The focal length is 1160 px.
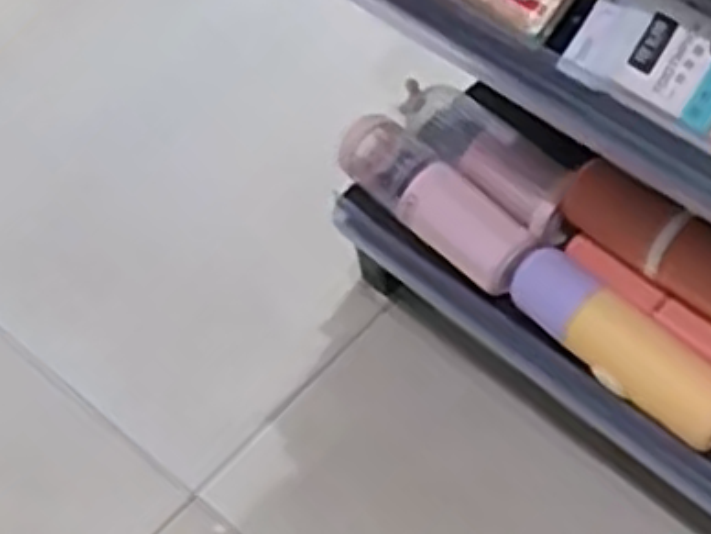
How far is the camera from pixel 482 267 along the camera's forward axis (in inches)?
39.10

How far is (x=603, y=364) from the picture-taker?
0.929 metres

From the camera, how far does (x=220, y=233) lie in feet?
4.998

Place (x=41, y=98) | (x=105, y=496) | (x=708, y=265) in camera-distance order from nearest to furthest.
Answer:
(x=708, y=265), (x=105, y=496), (x=41, y=98)

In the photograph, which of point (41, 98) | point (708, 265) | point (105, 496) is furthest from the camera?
point (41, 98)

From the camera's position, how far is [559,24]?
79.2 cm

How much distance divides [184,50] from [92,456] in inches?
22.41

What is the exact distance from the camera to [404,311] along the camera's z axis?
48.07 inches

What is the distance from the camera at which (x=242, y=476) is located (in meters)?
1.154

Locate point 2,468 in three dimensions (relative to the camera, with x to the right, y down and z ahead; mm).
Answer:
(-334, 193, 1137)

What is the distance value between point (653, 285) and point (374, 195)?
0.973 feet

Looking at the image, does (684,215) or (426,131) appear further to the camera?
(426,131)

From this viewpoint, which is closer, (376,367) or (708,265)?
(708,265)

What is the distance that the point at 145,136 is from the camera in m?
1.515

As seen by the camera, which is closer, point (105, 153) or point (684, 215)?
point (684, 215)

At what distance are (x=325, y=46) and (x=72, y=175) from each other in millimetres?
357

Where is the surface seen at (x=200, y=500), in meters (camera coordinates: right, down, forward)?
(-0.149, 0.225, 1.135)

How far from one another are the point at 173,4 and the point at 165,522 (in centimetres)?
67.9

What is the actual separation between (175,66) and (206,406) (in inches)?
16.95

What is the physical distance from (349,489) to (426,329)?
18.1 cm

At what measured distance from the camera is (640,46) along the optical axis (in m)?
0.747

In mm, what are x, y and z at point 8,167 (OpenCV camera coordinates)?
(-425, -121, 1485)

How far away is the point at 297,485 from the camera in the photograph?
114.9 cm
